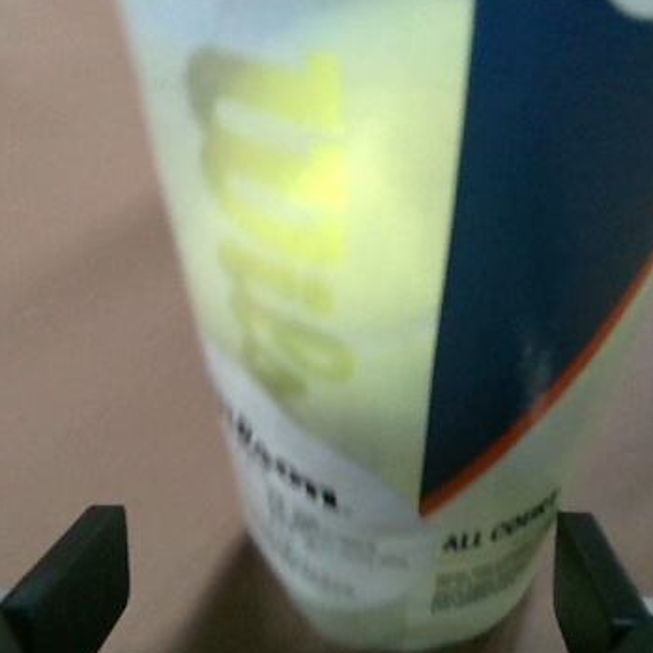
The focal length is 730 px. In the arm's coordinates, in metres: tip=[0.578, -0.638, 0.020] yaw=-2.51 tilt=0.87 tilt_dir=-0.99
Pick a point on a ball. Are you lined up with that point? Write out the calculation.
Ball: pixel (363, 87)
Going straight down, the gripper lands at: (342, 555)
Offset right in the image ≈ 0.002 m
Offset up in the image ≈ -0.007 m (measured in the arm's xy plane; from this camera angle, the point appears above the landing spot)
Image right, in the arm's axes = (cos(yaw), sin(yaw)) = (cos(-2.51), sin(-2.51)) = (-0.807, -0.590)
Image up, in the arm's axes = (-sin(yaw), cos(yaw)) = (0.590, -0.807)
Move = offset right × image right + offset up × image up = 0.002 × (-0.807, -0.590) + (-0.007) × (0.590, -0.807) = (-0.006, 0.004) m
Goal = tip + move = (0.578, -0.638) + (-0.006, 0.004) = (0.572, -0.634) m
Distance to move = √((-0.006)² + 0.004²) = 0.007 m
Lined up (within 0.02 m)? 0.007 < 0.02, so yes
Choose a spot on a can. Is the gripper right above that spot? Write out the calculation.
Can: pixel (401, 236)
Going straight down, the gripper lands at: (342, 555)
Offset right in the image ≈ 0.007 m
Offset up in the image ≈ -0.009 m (measured in the arm's xy plane; from this camera angle, the point appears above the landing spot)
Image right, in the arm's axes = (cos(yaw), sin(yaw)) = (cos(-2.51), sin(-2.51)) = (-0.807, -0.590)
Image up, in the arm's axes = (-sin(yaw), cos(yaw)) = (0.590, -0.807)
Move = offset right × image right + offset up × image up = 0.007 × (-0.807, -0.590) + (-0.009) × (0.590, -0.807) = (-0.011, 0.003) m
Goal = tip + move = (0.578, -0.638) + (-0.011, 0.003) = (0.567, -0.635) m
Distance to move = √((-0.011)² + 0.003²) = 0.011 m
Lined up (within 0.02 m)? 0.011 < 0.02, so yes
